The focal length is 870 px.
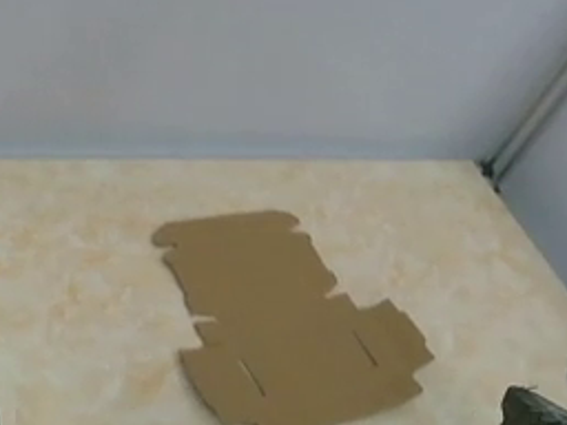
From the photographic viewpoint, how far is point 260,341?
73.8cm

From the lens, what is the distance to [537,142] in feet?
3.668

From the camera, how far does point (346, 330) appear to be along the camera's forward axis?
31.28 inches

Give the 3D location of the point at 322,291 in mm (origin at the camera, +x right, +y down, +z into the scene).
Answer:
(36, 75, 818)

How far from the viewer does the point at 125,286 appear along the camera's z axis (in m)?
0.723

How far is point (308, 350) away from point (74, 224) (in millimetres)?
233

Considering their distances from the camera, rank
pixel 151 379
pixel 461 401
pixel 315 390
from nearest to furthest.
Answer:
pixel 151 379 < pixel 315 390 < pixel 461 401

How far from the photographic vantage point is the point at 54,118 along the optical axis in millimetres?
788

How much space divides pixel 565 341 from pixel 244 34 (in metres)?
0.461

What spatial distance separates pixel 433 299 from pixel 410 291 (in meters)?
0.025

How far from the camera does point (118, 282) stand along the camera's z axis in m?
0.722

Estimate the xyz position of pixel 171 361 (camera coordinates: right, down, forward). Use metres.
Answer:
(-0.090, 0.120, 0.685)

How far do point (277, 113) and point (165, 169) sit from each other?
0.460ft

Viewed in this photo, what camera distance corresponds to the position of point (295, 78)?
891 mm

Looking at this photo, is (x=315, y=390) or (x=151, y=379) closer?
(x=151, y=379)

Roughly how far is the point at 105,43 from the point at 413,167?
43.1 centimetres

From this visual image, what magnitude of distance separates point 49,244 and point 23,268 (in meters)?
0.040

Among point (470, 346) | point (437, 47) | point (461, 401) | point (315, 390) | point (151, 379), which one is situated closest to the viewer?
point (151, 379)

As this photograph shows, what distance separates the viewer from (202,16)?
78.1 centimetres

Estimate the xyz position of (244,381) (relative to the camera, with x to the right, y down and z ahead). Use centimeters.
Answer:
(-3.2, 13.9, 69.9)

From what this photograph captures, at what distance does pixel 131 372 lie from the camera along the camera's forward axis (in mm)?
660

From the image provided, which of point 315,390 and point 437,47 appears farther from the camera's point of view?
point 437,47

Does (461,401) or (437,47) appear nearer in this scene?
(461,401)
